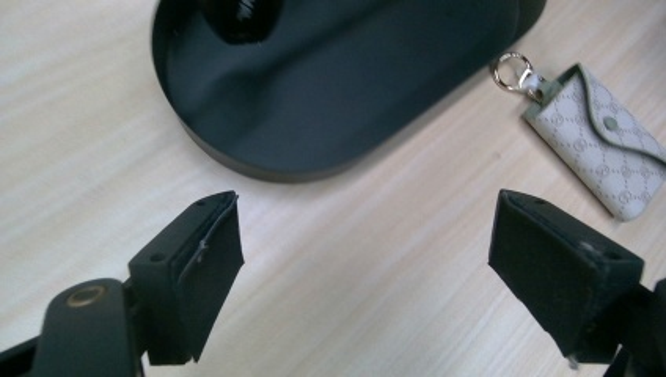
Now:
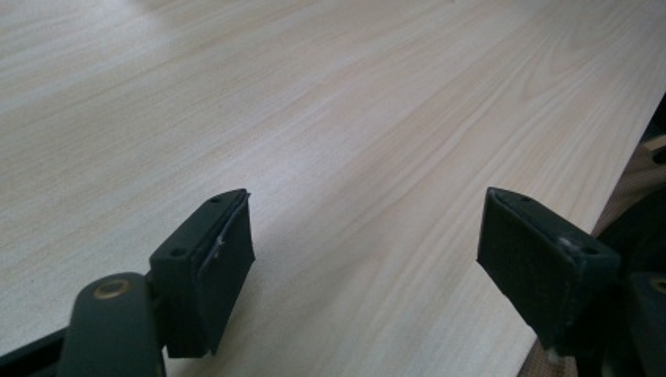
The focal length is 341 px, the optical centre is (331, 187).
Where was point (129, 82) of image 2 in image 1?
[239, 310]
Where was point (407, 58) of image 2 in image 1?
[451, 239]
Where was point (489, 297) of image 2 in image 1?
out of view
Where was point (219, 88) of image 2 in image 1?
[302, 304]
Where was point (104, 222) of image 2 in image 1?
out of view
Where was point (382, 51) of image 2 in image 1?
[430, 235]
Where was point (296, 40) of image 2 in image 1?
[358, 239]
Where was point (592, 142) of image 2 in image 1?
hidden
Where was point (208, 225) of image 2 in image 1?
on the gripper
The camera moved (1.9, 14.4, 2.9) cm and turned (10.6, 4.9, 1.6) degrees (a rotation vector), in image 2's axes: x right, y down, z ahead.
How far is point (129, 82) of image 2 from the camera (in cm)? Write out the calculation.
Same point in image 1: (239, 310)
Lens distortion: small
With the camera's turn undone = (239, 310) rotated by (-10.6, -4.9, -1.6) degrees = (201, 396)
Shift in y = 396 - 82 = 314 px
Pixels from centre = 396 - 187 = 209 px
Depth = (focal length * move down - pixels from centre * move ahead) / shift = (341 * 14.4 - 209 * 2.9) / 314 = (4910.4 - 606.1) / 314 = 4304.3 / 314 = 13.7 cm
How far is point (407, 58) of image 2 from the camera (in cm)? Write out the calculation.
Same point in image 1: (451, 239)
Lens distortion: small
With the camera's turn undone = (451, 239) rotated by (-10.6, -4.9, -1.6) degrees = (426, 301)
Shift in y = 301 - 58 = 243 px
Pixels from centre = 301 - 187 = 114 px
Depth = (focal length * move down - pixels from centre * move ahead) / shift = (341 * 14.4 - 114 * 2.9) / 243 = (4910.4 - 330.6) / 243 = 4579.8 / 243 = 18.8 cm
